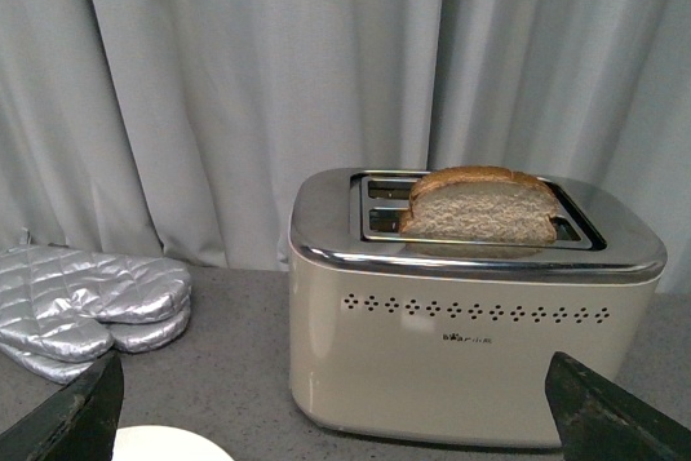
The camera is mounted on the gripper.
How far does the bread sit to either side of the jaws?
Options: 11.4 cm to the right | 11.4 cm to the left
Answer: 11.4 cm to the right
How far does the toaster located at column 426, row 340 sit to either side of the jaws?
Options: 8.9 cm to the right | 8.9 cm to the left
Answer: 8.9 cm to the right
